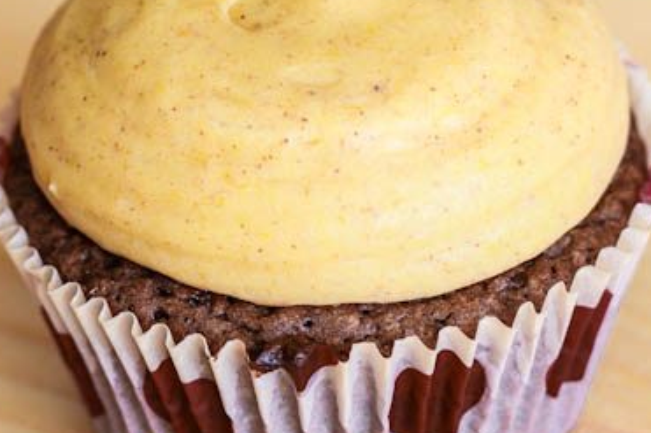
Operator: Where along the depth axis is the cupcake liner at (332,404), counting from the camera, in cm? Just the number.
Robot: 35.1
